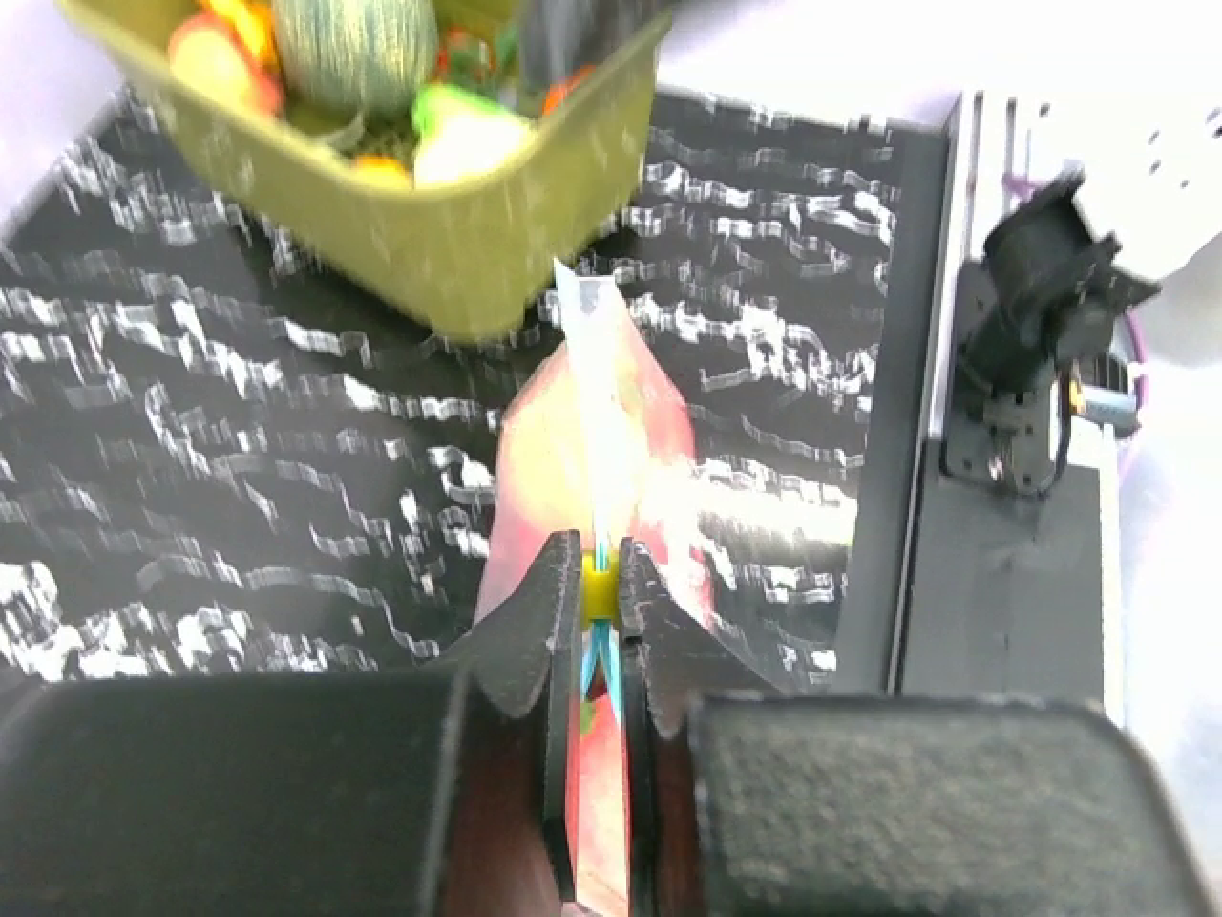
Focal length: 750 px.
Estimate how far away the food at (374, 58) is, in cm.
54.7
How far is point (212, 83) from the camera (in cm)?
55.2
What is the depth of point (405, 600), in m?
0.465
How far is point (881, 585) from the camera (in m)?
0.480
